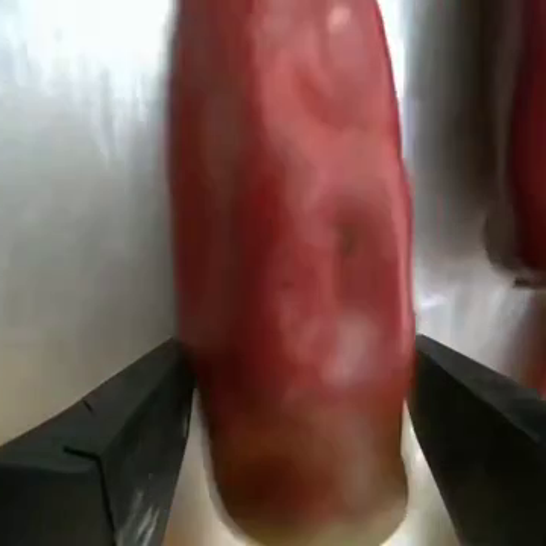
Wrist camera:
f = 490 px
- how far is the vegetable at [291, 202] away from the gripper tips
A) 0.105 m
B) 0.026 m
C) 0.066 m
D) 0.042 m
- D
